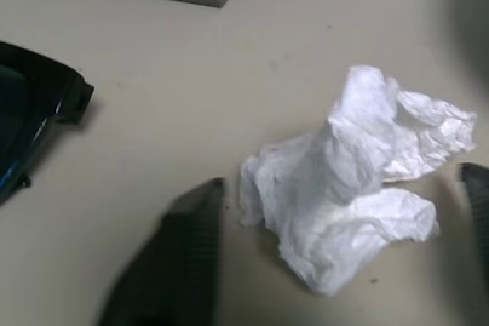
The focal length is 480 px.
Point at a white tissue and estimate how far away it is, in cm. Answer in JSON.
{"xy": [315, 186], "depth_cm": 11.8}
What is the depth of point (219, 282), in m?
0.121
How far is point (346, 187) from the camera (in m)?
0.114
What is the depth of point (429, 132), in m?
0.133
